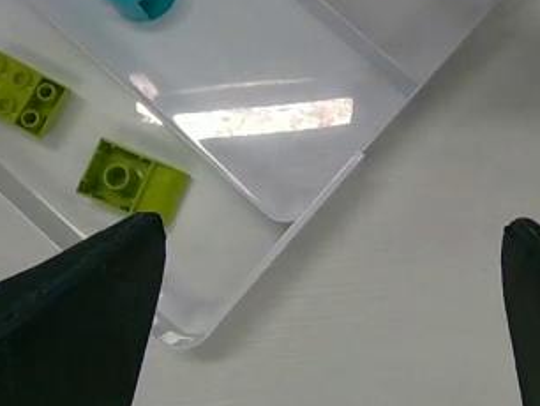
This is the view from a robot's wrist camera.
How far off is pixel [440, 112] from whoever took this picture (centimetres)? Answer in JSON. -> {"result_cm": 37.7}
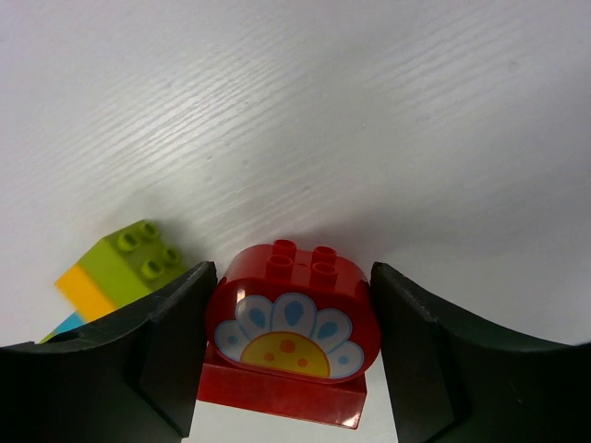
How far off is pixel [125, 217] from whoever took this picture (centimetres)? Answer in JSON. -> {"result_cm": 18.4}
